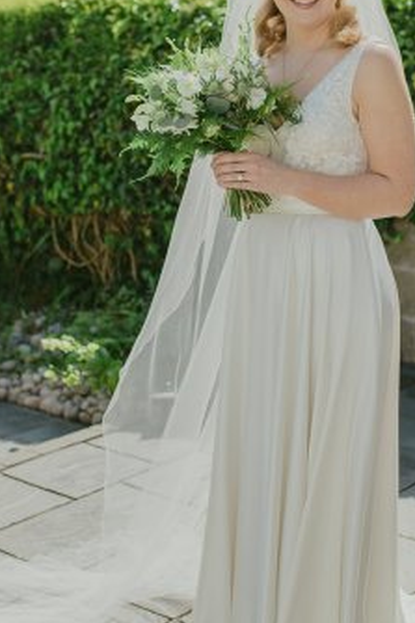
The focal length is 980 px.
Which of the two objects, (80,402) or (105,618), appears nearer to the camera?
(105,618)

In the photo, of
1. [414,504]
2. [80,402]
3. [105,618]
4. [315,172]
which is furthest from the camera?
[80,402]

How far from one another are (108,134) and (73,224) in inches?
32.8

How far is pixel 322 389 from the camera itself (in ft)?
9.07

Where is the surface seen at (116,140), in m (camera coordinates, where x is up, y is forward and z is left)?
(1.18, 6.74, 0.63)

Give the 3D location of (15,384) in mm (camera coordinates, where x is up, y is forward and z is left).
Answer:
(-429, 6019, 1143)

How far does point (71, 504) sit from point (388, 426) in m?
1.96

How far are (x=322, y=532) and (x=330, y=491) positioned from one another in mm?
114

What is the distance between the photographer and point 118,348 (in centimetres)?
608

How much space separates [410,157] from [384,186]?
0.36ft

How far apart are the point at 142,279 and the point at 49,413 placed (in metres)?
1.64

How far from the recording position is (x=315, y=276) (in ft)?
9.11

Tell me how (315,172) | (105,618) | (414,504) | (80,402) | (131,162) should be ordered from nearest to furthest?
1. (315,172)
2. (105,618)
3. (414,504)
4. (80,402)
5. (131,162)

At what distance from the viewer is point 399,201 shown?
268 centimetres

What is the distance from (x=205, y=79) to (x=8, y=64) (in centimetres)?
512

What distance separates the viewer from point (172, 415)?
3.46m

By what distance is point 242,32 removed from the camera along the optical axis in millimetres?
3065

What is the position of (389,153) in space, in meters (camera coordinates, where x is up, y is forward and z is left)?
(0.43, 2.63, -0.49)

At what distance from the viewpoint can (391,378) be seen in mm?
2789

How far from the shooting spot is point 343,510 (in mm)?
2751

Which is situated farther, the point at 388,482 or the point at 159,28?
the point at 159,28

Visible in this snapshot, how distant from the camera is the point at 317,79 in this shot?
2.74m

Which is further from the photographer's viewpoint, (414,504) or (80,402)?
(80,402)
